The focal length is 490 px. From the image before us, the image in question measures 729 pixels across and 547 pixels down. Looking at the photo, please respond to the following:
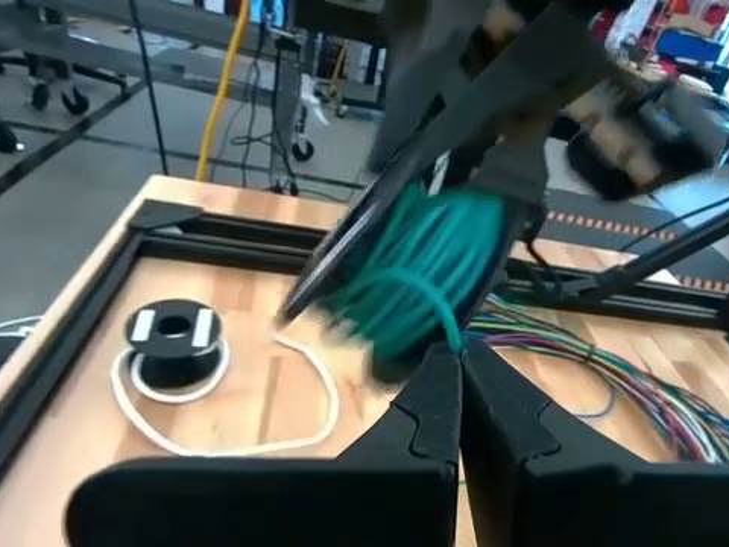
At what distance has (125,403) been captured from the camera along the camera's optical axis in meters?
0.36

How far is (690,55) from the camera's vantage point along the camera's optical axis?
3.83 m

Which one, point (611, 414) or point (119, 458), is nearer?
point (119, 458)

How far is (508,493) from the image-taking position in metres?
0.07

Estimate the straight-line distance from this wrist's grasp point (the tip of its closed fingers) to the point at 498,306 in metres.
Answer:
0.44

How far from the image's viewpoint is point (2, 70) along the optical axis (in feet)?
8.78

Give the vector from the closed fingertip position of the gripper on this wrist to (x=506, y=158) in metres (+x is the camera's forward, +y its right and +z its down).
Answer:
(0.060, 0.028, -0.060)

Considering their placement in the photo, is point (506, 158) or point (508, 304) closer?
point (506, 158)

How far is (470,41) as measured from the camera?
15.1cm

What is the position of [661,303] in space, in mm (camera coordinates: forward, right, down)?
(602, 386, 38)

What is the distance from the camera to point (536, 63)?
0.495ft

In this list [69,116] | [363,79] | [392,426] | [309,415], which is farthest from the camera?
[363,79]

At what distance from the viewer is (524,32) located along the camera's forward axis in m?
0.15

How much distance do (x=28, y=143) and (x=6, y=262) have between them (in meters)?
0.90

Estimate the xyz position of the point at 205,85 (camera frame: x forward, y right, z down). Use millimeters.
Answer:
(1917, -590, -705)

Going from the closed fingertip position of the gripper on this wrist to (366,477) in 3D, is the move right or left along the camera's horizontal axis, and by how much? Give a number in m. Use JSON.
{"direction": "left", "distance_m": 0.021}

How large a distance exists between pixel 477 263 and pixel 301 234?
1.458 feet

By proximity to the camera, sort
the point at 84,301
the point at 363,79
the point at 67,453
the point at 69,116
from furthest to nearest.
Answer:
the point at 363,79, the point at 69,116, the point at 84,301, the point at 67,453

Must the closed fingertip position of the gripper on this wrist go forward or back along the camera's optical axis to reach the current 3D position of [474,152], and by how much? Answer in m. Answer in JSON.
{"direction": "forward", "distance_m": 0.059}

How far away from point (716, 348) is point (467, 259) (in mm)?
604

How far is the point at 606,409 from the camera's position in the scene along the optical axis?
0.45 meters

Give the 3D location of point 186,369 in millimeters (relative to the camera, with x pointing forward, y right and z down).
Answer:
(383, -132, 72)

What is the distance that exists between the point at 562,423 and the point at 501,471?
1.1 centimetres

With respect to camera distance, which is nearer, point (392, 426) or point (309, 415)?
point (392, 426)

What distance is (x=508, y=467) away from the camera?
6.5cm

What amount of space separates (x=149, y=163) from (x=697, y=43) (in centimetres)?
422.5

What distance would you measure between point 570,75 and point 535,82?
13 millimetres
